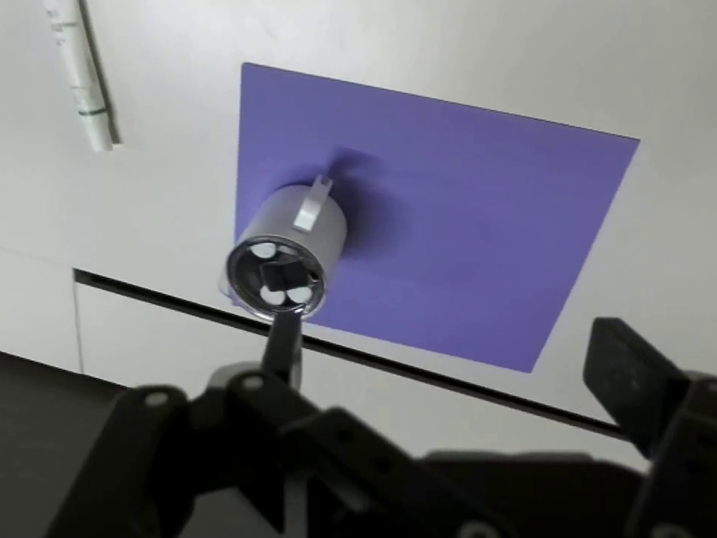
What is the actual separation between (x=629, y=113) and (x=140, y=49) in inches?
15.45

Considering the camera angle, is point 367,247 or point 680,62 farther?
point 367,247

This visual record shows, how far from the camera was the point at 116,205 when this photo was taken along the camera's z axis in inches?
21.44

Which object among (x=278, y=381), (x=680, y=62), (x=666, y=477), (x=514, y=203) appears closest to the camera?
(x=666, y=477)

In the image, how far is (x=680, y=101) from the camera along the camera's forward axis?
1.359 feet

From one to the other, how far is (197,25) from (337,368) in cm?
37.5

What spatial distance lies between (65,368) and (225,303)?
0.271m

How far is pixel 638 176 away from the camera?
450 millimetres

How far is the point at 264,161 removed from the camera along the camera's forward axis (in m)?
0.491

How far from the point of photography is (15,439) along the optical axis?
0.646 metres

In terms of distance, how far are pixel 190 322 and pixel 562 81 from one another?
1.470 ft

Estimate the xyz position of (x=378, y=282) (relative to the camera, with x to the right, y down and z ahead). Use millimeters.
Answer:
(19, 13, 548)

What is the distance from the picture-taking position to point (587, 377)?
0.165m

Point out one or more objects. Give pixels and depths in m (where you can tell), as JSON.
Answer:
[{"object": "handle", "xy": [312, 203], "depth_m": 0.420}, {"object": "see-through lid", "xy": [273, 276]}]

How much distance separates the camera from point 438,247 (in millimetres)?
514

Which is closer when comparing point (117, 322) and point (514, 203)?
point (514, 203)

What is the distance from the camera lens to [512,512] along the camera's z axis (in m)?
0.084

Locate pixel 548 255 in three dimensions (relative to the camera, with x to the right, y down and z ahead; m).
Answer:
(0.173, -0.012, 0.503)
